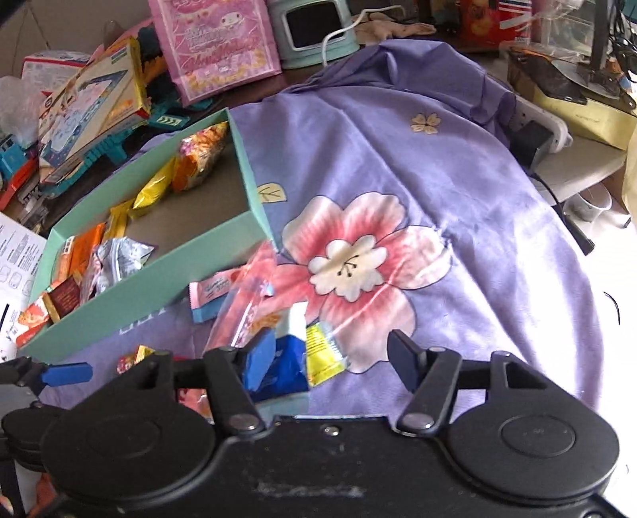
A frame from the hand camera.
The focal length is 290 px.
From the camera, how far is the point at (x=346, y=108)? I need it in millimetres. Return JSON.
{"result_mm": 379}
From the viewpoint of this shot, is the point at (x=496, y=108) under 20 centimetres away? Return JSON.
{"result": false}
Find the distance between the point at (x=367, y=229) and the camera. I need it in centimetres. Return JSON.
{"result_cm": 26.1}
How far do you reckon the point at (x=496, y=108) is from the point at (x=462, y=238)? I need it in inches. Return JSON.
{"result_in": 9.3}
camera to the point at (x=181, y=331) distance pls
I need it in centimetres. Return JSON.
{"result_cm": 24.4}
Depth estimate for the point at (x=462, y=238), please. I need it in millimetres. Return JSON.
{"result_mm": 235}
